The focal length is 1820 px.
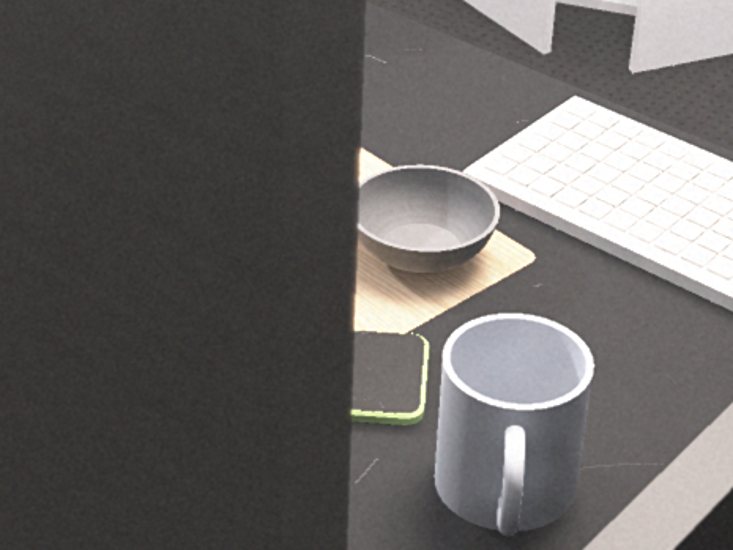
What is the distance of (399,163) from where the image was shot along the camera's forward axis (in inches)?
48.62

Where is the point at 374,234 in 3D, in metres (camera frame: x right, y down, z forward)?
(0.005, -0.026, 1.153)

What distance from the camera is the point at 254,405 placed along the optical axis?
0.328 metres

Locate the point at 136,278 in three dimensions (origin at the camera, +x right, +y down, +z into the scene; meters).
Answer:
(-0.042, 0.001, 0.334)

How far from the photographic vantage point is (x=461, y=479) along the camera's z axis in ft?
3.107

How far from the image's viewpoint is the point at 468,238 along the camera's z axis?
1.152 metres

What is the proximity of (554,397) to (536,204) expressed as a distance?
0.224 meters

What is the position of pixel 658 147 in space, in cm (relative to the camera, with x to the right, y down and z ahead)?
(19.7, -8.6, 123.3)

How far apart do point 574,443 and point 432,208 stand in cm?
27.6

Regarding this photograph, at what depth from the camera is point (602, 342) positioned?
1084 mm

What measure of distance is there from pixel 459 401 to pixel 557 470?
65 millimetres

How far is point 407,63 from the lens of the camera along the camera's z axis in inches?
52.89

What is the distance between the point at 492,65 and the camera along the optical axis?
1.345 meters

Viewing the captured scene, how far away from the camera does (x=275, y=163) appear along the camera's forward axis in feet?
0.963

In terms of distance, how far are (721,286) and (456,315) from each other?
0.534ft

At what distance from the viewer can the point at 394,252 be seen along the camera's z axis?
1100 millimetres

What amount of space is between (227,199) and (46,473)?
0.109m

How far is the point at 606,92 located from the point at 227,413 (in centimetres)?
255.3
